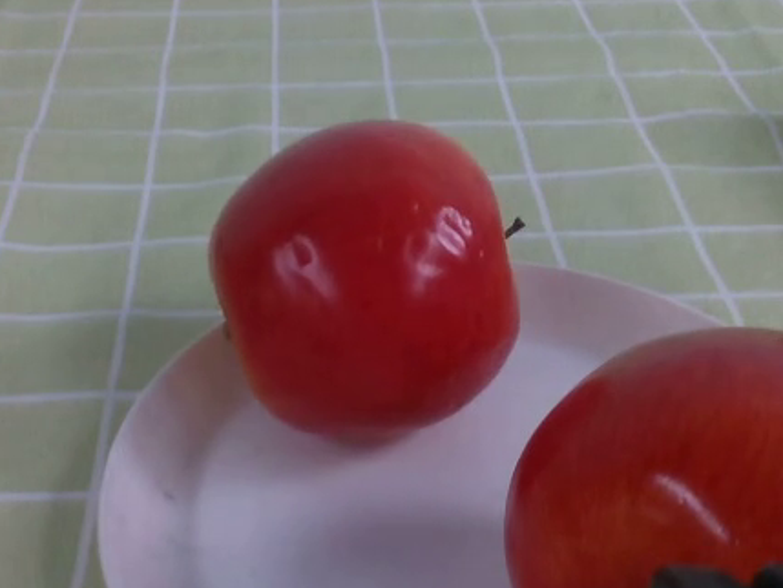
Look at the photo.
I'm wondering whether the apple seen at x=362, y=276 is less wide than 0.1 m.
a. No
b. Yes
b
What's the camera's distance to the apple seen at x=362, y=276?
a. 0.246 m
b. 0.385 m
a
